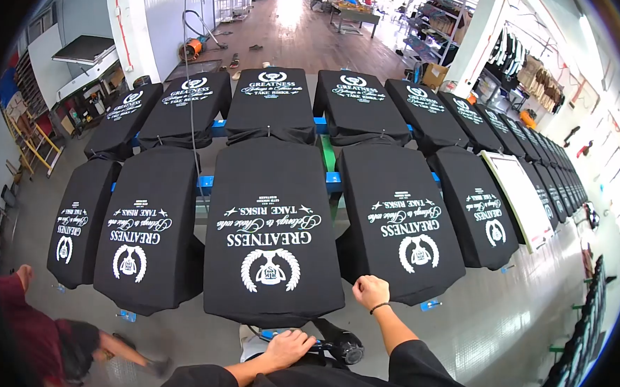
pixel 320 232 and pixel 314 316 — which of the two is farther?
pixel 320 232

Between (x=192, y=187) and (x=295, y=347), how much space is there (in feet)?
2.186

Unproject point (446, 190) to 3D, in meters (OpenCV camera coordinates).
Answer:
(0.649, -0.014, 0.878)

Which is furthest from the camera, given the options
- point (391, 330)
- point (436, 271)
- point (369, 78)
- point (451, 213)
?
point (369, 78)

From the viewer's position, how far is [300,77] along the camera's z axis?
1171 millimetres

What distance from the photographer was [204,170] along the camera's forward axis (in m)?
1.864

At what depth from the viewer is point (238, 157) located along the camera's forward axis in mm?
796

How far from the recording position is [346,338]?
504mm

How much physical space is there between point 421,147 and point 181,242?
4.111 feet

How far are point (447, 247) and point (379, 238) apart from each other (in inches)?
11.64

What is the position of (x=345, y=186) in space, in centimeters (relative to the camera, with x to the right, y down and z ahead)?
(13.9, -2.5, 83.0)

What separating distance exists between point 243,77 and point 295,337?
1.324 meters

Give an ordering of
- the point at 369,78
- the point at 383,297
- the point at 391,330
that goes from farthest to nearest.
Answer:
the point at 369,78 → the point at 383,297 → the point at 391,330

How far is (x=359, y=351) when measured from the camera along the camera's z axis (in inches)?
17.28

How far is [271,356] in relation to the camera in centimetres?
40.3

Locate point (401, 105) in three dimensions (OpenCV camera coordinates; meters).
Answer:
(0.570, -0.548, 1.173)

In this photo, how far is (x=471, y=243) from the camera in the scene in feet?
2.362

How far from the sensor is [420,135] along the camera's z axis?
1.068m

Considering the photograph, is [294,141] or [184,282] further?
[294,141]

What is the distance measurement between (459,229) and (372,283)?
54.8 centimetres

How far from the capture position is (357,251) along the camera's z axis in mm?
702

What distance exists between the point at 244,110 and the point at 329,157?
477 millimetres
